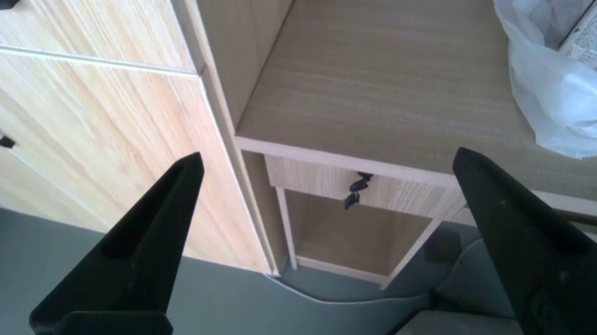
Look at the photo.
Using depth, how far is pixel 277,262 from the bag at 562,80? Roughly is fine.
around 71 cm
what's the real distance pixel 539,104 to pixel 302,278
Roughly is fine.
around 76 cm
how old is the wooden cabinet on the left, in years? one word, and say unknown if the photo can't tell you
unknown
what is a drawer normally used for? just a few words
storing things
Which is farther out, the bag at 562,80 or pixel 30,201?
pixel 30,201
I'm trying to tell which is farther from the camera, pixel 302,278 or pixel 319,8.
pixel 302,278
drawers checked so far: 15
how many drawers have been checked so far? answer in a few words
15 drawers
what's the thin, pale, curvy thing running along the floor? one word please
cable
